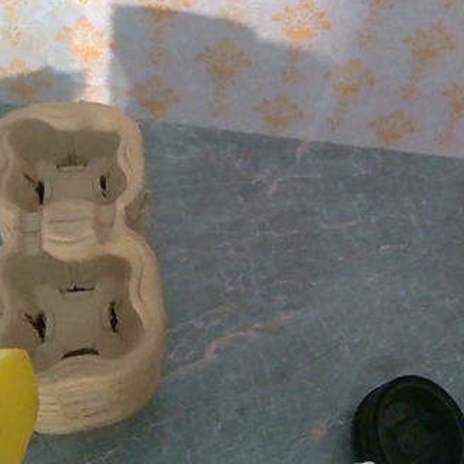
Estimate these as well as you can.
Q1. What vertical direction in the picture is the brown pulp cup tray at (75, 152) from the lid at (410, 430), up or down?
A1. up

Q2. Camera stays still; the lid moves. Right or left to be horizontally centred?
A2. left

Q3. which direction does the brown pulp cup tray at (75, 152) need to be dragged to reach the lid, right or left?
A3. right

